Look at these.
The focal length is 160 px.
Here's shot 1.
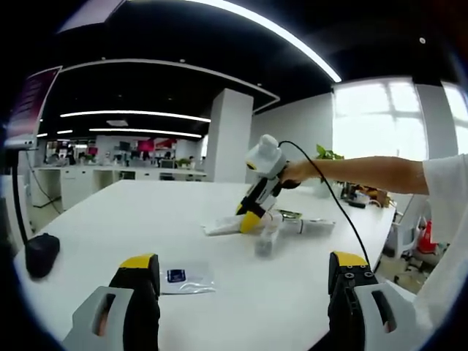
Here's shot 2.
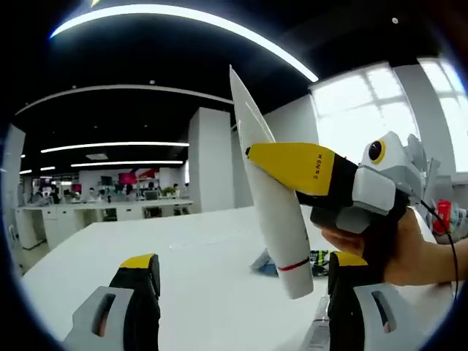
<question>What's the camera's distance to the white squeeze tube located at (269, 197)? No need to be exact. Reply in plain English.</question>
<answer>0.09 m or so.</answer>
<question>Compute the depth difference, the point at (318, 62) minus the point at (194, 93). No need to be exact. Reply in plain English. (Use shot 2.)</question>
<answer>Something like -0.72 m.</answer>
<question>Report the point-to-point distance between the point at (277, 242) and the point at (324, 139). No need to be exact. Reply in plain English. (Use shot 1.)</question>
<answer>That's roughly 2.67 m.</answer>
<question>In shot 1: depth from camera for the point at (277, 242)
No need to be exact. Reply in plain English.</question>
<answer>It's 0.27 m away.</answer>
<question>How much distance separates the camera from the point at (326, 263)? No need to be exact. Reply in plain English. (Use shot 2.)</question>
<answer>The camera is 0.23 m from the point at (326, 263).</answer>
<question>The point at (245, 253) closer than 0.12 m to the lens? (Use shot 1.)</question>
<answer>No.</answer>
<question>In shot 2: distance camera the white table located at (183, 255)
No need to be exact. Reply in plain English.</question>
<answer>Depth: 0.32 m.</answer>
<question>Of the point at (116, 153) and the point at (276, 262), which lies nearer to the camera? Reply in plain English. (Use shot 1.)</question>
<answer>It's the point at (276, 262).</answer>
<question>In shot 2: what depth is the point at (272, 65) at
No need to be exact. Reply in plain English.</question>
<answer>About 1.84 m.</answer>
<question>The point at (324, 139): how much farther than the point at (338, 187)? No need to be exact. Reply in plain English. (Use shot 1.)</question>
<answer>The point at (324, 139) is farther by 1.42 m.</answer>
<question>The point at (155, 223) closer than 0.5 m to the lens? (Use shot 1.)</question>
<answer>Yes.</answer>
